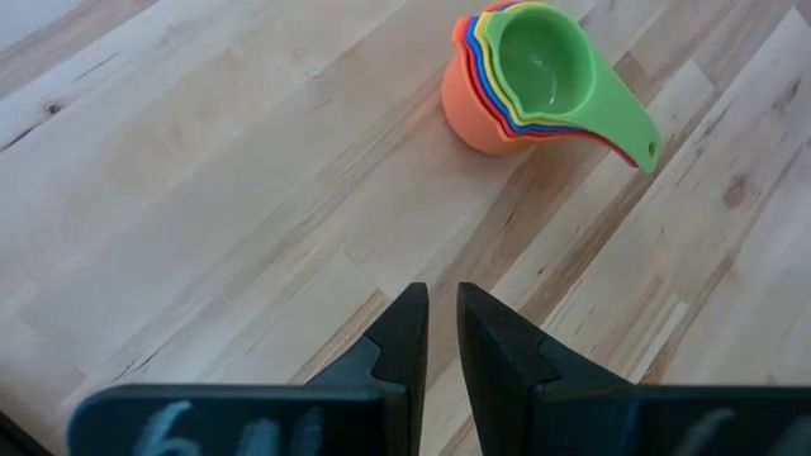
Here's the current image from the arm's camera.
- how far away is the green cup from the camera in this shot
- 24.6 cm
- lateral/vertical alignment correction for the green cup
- right by 8.2 cm, then up by 5.5 cm
